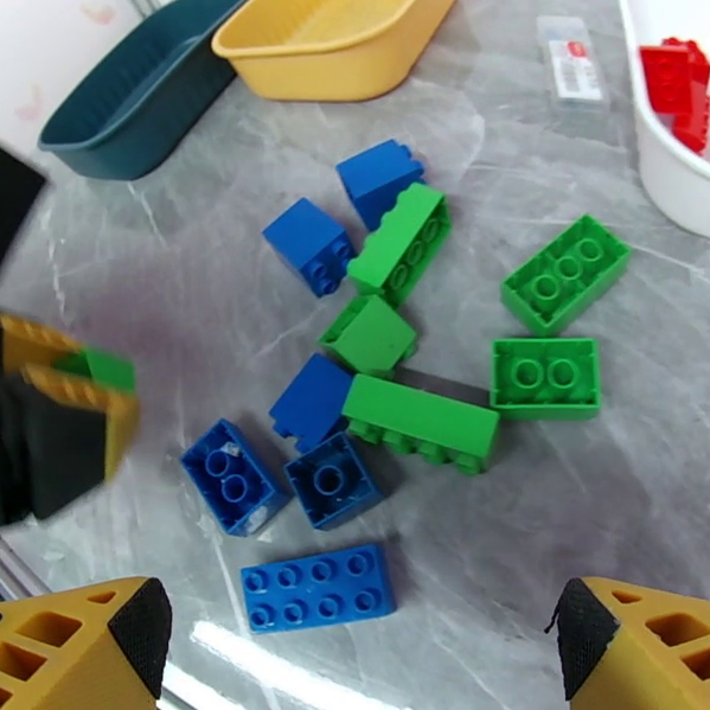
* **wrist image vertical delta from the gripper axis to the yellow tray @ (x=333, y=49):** Up: 0.14 metres
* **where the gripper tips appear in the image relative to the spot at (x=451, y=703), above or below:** Above
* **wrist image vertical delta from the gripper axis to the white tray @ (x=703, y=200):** Up: 0.07 metres
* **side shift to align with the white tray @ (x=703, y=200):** Right: 0.17 metres
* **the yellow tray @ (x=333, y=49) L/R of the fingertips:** Left
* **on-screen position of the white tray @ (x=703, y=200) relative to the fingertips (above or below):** Above
